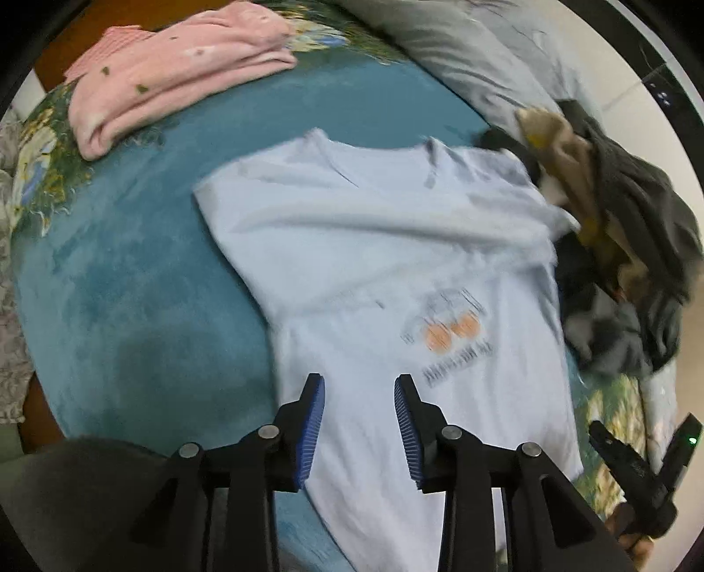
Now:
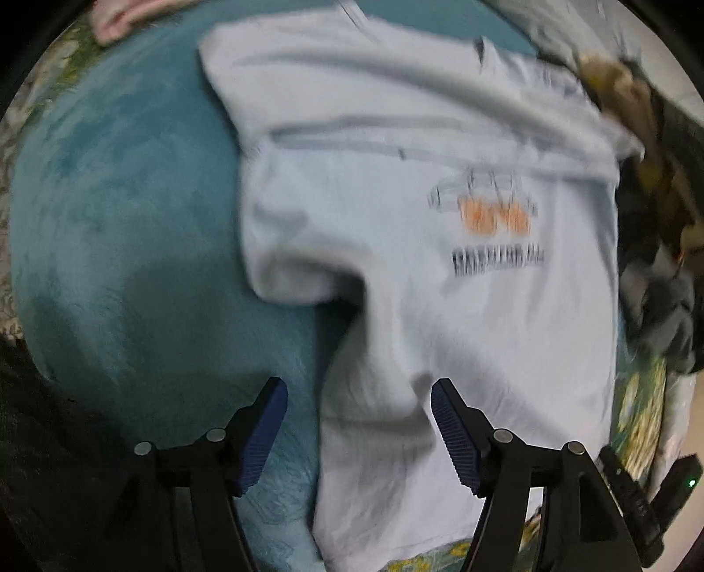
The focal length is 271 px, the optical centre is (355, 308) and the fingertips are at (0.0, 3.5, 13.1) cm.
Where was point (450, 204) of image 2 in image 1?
[418, 335]
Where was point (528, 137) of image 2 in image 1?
[475, 248]
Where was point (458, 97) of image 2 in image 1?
[416, 233]
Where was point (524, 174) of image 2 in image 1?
[473, 285]
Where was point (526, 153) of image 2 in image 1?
[474, 263]
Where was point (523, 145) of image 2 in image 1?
[472, 256]
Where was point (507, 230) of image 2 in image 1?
[460, 340]
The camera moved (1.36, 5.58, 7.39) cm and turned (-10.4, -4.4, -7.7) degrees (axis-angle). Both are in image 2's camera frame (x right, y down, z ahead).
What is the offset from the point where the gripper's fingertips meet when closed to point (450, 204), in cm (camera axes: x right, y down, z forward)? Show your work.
In image 1: (418, 335)
Lens distortion: too large to triangulate
Depth ≈ 14.5 cm
Right of the camera ≈ 5.6 cm
Down from the camera ≈ -6.2 cm
Offset = (right, down, depth) - fingertips = (5.6, -6.2, 14.5) - (0.0, 3.5, 13.1) = (5.6, -9.7, 1.4) cm
Between the fingers? no
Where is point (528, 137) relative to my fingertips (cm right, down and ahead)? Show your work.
In image 1: (475, 248)
Lens distortion: too large to triangulate
Depth ≈ 15.0 cm
Right of the camera ≈ 13.8 cm
Down from the camera ≈ -13.7 cm
Offset = (right, down, depth) - fingertips = (13.8, -13.7, 15.0) - (0.0, 3.5, 13.1) = (13.8, -17.2, 1.9) cm
Between the fingers? no
